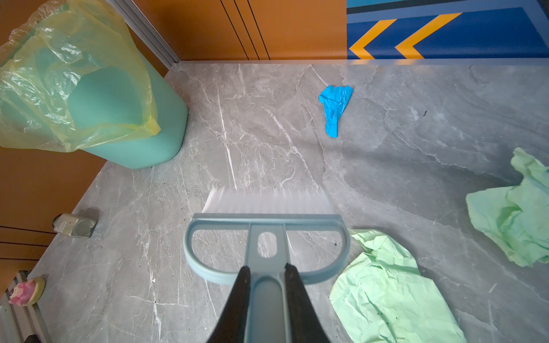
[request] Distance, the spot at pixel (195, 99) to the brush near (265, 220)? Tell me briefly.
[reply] Around 50.9 cm, point to point.
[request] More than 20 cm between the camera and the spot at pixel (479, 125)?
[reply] Yes.
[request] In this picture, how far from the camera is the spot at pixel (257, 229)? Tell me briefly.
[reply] The depth is 11.6 cm.
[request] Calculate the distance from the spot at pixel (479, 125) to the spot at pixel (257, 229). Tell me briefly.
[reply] Around 34.2 cm.
